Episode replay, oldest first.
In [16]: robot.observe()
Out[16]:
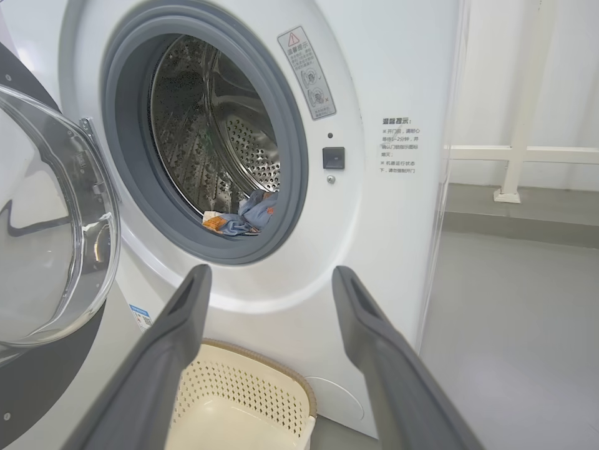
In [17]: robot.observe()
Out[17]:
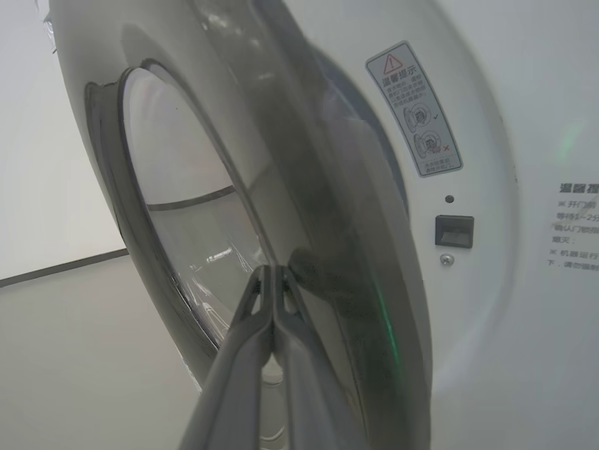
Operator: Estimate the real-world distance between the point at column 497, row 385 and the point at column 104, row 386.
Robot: 85.5cm
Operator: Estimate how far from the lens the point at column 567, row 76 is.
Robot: 13.6cm
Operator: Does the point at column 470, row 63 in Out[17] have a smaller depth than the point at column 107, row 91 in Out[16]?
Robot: yes
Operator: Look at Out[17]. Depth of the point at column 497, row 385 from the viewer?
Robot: 21.5cm
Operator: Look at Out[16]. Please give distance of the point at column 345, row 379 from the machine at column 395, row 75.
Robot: 37.7cm
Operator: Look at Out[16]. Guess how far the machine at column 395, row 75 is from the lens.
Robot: 23.9cm
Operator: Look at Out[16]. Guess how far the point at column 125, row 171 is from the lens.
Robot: 44.6cm
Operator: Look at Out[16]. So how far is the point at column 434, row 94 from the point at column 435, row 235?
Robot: 12.1cm
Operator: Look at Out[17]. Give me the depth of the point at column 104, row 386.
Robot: 70.7cm
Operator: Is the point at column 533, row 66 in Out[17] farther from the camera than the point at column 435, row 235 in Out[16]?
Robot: no
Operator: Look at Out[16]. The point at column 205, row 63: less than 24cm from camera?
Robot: no
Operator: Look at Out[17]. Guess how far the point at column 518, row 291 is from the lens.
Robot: 18.8cm
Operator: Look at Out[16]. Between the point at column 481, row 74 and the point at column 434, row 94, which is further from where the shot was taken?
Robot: the point at column 481, row 74
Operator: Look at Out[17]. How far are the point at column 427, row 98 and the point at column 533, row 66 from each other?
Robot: 5.1cm
